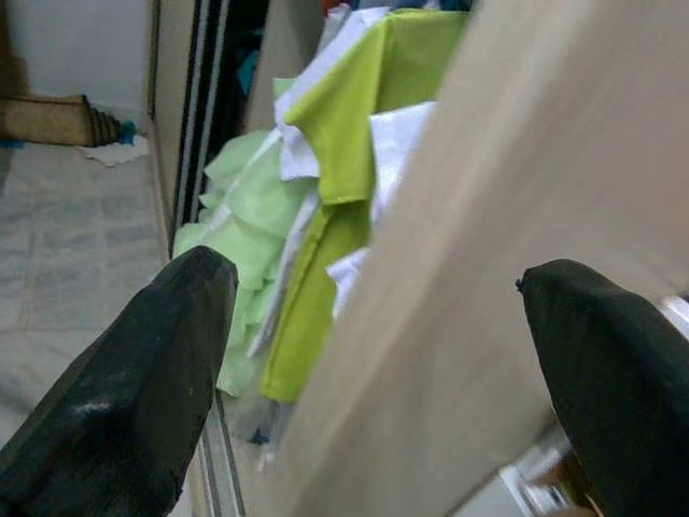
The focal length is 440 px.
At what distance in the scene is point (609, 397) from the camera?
7.1 centimetres

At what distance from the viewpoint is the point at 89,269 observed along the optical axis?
41.22 inches

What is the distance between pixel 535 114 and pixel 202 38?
2.694 ft

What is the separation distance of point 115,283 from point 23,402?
32.3 cm

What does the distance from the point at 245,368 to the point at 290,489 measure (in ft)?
1.041

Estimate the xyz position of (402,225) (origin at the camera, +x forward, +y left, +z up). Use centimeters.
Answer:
(17.2, -2.4, 1.4)

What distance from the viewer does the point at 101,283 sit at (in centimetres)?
102.7

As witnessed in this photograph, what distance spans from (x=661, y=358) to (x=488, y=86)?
0.095 metres

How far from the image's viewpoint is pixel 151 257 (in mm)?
1136

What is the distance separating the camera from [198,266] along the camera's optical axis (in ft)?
0.280

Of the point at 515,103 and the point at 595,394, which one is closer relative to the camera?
the point at 595,394

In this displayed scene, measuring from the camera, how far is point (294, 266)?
0.518 m

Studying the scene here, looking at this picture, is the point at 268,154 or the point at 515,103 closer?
the point at 515,103

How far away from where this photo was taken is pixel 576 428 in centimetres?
8.1

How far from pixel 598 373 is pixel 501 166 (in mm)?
74

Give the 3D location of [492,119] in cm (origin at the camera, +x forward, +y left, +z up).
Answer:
(12.7, -4.5, 4.3)

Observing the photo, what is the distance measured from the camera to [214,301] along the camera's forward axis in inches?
3.33

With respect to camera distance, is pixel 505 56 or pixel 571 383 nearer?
pixel 571 383

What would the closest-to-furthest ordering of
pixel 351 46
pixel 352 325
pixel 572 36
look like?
pixel 572 36 < pixel 352 325 < pixel 351 46

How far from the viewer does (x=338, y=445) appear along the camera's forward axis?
21.9cm

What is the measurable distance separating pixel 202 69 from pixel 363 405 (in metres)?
0.798

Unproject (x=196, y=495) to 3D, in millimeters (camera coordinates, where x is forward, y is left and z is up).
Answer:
(713, 245, -390)

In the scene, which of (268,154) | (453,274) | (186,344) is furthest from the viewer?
(268,154)
